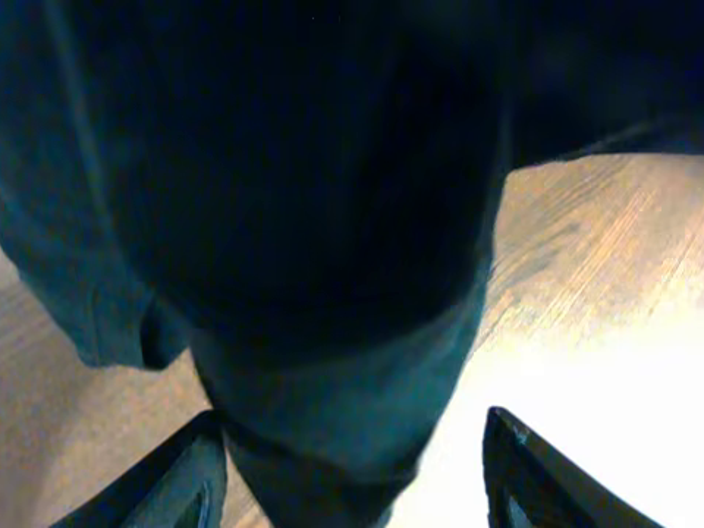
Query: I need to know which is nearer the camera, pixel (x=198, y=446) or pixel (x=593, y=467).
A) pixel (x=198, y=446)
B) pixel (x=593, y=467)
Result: A) pixel (x=198, y=446)
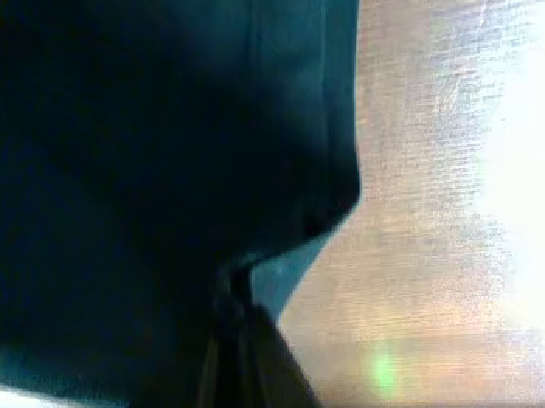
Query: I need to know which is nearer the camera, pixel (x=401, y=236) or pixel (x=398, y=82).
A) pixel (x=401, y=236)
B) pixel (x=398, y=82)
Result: B) pixel (x=398, y=82)
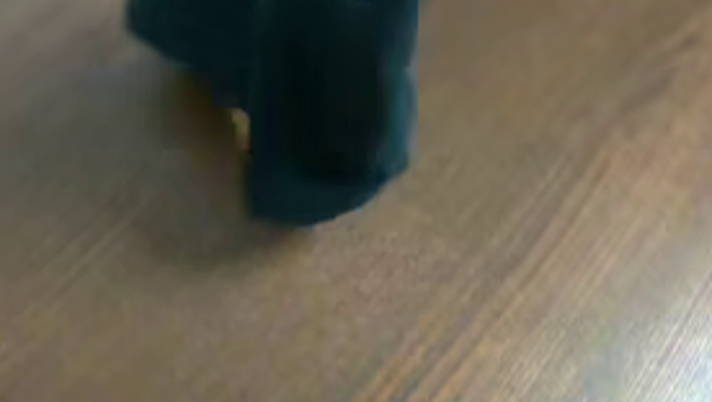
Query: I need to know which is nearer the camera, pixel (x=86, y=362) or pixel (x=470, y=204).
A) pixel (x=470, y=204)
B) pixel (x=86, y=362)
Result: B) pixel (x=86, y=362)
